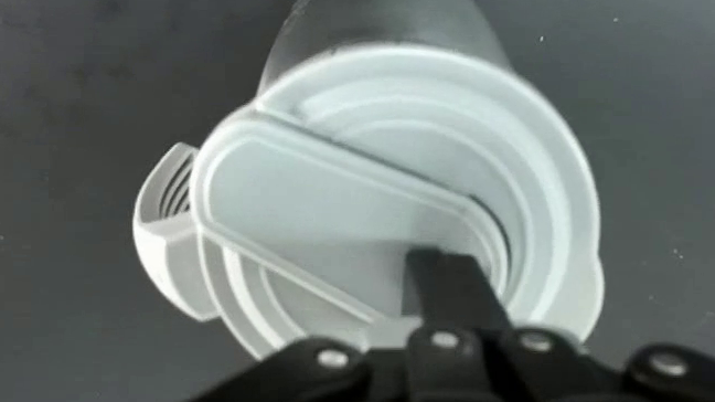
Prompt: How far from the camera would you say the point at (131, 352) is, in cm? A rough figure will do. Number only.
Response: 47

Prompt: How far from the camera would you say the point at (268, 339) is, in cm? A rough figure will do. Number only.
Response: 19

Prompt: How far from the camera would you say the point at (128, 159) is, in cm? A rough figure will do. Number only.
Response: 42

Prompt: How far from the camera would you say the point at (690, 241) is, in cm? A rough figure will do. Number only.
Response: 44

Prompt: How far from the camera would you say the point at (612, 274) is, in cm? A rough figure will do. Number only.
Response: 45

